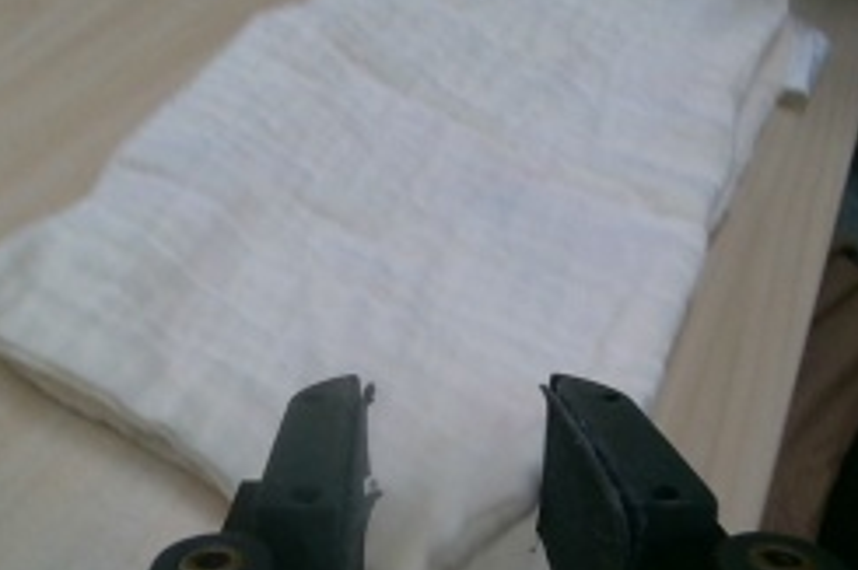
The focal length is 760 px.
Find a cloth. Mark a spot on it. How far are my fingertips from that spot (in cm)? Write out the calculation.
Where the fingertips would meet: pixel (451, 435), depth ≈ 11.2 cm
Cloth: pixel (393, 197), depth ≈ 20.0 cm
Forward = object depth - fingertip depth = 20.0 - 11.2 = 8.8 cm
Right of the fingertips ≈ -0.7 cm
Down from the fingertips ≈ -5.8 cm
Distance = √(forward² + right² + down²) = √(8.8² + (-0.7)² + (-5.8)²) = 10.6 cm
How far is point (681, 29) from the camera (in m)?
0.271
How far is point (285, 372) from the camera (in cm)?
16.5
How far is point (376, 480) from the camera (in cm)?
15.6
